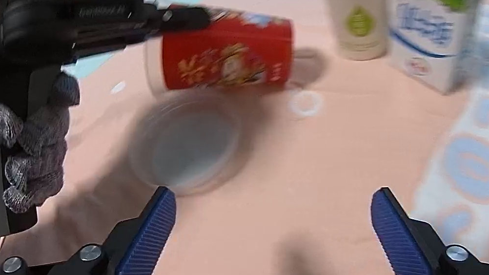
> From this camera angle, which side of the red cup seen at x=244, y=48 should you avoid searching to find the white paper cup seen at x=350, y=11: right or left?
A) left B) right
A
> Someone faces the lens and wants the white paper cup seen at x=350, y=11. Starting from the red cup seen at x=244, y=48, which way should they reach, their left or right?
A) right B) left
B
